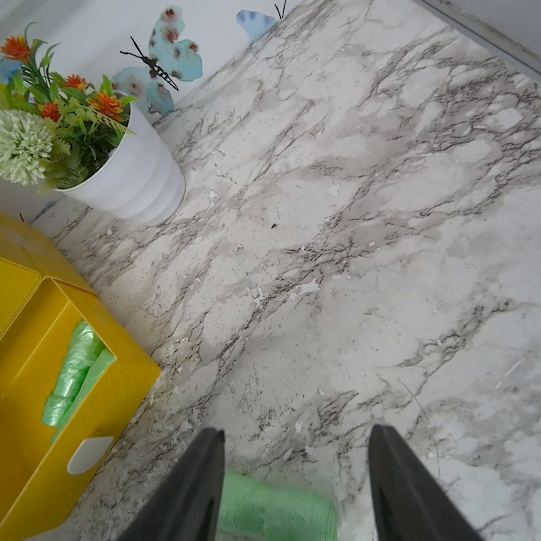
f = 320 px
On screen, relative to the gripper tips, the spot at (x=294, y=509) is lower.
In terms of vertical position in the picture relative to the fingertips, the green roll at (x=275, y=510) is further down.
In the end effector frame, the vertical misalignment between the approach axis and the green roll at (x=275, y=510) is 172mm down.
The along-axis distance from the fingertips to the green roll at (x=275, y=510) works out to 74mm.
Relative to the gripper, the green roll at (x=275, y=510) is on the left.
